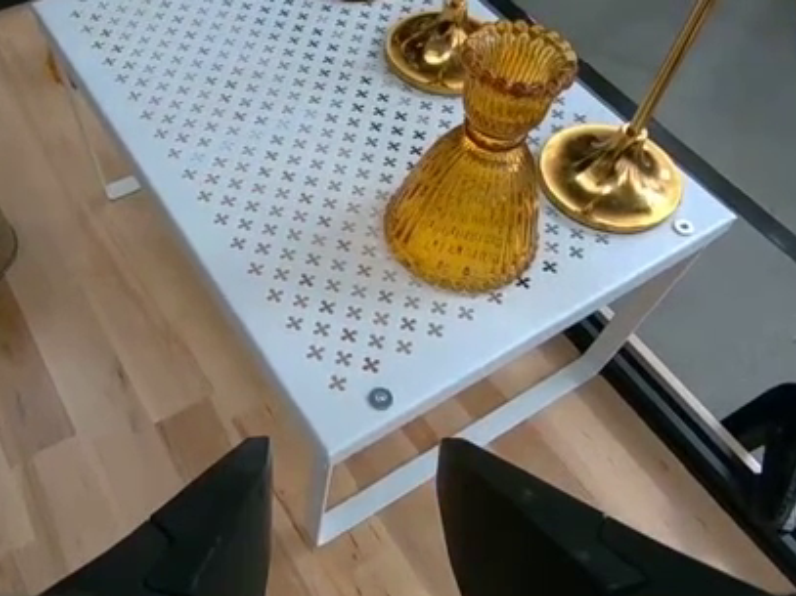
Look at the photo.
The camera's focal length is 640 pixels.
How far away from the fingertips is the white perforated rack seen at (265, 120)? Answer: That's about 25.6 centimeters.
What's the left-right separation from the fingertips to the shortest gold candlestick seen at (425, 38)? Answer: Probably 5.1 centimeters to the right.
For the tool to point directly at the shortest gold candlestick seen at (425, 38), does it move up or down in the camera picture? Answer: Looks like up.
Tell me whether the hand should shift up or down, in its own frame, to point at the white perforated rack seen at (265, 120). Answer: It's up in the gripper's frame.
